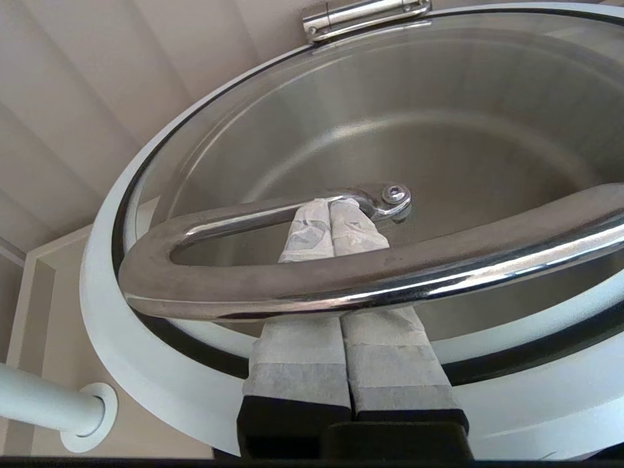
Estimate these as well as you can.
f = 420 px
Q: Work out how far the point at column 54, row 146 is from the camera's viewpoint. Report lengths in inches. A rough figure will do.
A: Estimated at 17 in.
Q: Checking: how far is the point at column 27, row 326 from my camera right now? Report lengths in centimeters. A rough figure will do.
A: About 42 cm.
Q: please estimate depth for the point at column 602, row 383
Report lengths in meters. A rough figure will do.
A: It's 0.10 m away.
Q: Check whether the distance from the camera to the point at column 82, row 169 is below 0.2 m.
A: no
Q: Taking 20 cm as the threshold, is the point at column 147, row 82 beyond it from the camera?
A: yes
